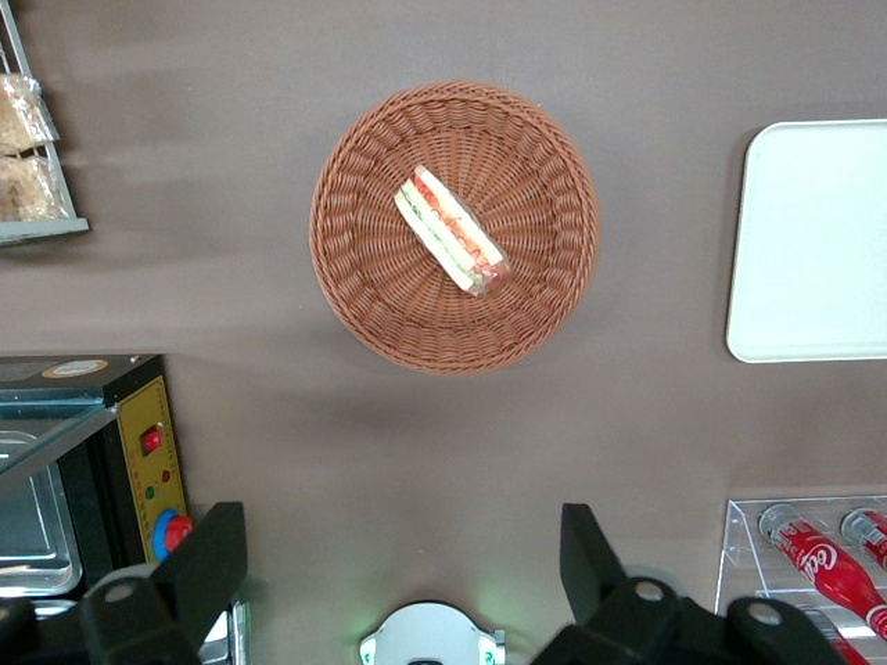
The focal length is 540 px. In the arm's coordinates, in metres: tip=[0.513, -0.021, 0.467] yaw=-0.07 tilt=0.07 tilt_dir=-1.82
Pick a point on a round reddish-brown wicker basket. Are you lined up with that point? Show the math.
Round reddish-brown wicker basket: at (354, 298)
Where the gripper would land: (439, 292)
Error right in the image ≈ -0.091 m
Error up in the image ≈ -0.002 m
Image right, in the arm's axes = (cos(yaw), sin(yaw)) = (cos(-0.07), sin(-0.07)) = (0.998, -0.070)
Image up, in the arm's axes = (-sin(yaw), cos(yaw)) = (0.070, 0.998)
Move = error right × image right + error up × image up = -0.091 × (0.998, -0.070) + (-0.002) × (0.070, 0.998) = (-0.091, 0.004) m
Goal = tip + move = (0.513, -0.021) + (-0.091, 0.004) = (0.422, -0.017) m
Distance to move = √((-0.091)² + 0.004²) = 0.091 m
Lined up (within 0.02 m)? 0.091 ≥ 0.02, so no
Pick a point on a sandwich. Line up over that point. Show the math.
Sandwich: at (449, 229)
Where the gripper would land: (439, 292)
Error right in the image ≈ 0.013 m
Error up in the image ≈ 0.072 m
Image right, in the arm's axes = (cos(yaw), sin(yaw)) = (cos(-0.07), sin(-0.07)) = (0.998, -0.070)
Image up, in the arm's axes = (-sin(yaw), cos(yaw)) = (0.070, 0.998)
Move = error right × image right + error up × image up = 0.013 × (0.998, -0.070) + 0.072 × (0.070, 0.998) = (0.018, 0.071) m
Goal = tip + move = (0.513, -0.021) + (0.018, 0.071) = (0.531, 0.050) m
Distance to move = √(0.018² + 0.071²) = 0.073 m
Already lined up (within 0.02 m)? 0.073 ≥ 0.02, so no
